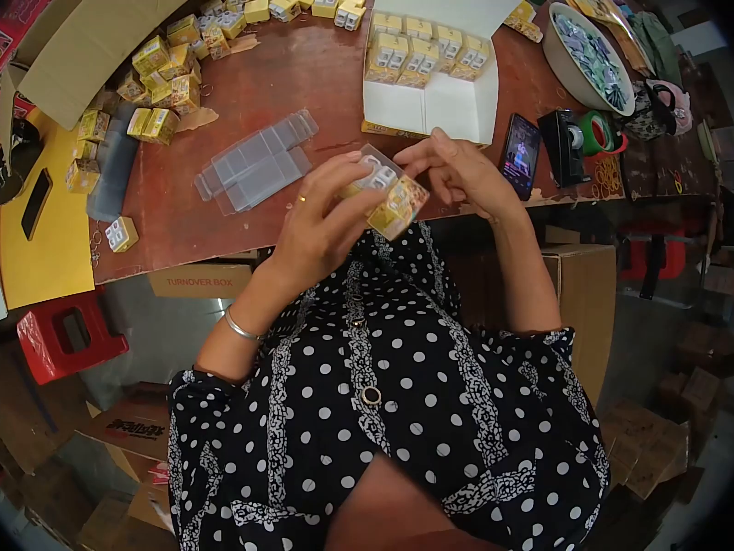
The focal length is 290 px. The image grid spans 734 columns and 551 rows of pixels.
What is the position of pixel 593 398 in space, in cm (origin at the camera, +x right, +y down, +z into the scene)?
(60.5, 33.0, 52.0)

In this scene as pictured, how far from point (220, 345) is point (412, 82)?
475 millimetres

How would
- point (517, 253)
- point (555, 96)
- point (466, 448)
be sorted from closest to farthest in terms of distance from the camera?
point (466, 448) < point (517, 253) < point (555, 96)

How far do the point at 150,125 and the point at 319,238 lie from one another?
355 millimetres

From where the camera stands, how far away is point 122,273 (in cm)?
35.4

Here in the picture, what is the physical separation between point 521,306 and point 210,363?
1.344 ft

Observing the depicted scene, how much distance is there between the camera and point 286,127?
37.3cm

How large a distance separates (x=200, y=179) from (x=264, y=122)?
0.132 metres

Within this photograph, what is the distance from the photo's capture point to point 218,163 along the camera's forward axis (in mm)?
361

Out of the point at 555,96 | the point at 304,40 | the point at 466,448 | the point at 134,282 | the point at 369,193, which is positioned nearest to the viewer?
the point at 466,448

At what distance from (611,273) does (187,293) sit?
3.931 ft

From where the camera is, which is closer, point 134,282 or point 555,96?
point 555,96

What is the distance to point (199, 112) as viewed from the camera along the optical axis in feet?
1.141

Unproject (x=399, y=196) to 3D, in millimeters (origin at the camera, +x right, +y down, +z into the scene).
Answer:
(32, -77, 269)

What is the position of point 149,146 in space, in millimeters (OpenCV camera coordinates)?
(-369, -218, 341)

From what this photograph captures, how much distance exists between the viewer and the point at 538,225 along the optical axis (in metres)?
1.077

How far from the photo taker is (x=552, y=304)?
1.044 feet

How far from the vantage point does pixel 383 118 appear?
1.317 ft

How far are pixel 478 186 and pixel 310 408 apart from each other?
261mm

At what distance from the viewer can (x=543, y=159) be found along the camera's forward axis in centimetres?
44.7

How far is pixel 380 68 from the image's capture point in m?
0.346

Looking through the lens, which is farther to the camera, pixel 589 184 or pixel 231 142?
pixel 589 184

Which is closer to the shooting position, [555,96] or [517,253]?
[517,253]
